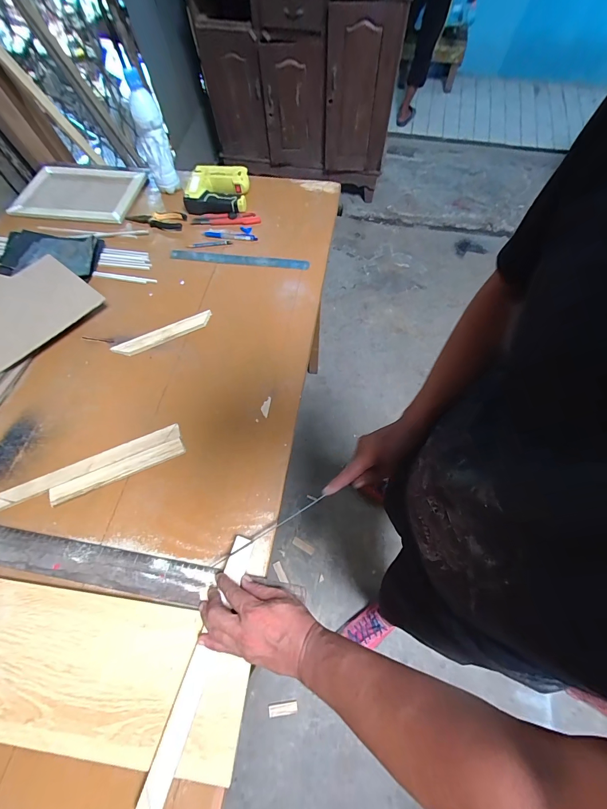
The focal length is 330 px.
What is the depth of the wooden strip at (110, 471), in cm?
53.4
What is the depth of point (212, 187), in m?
0.82
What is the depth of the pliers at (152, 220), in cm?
82.1
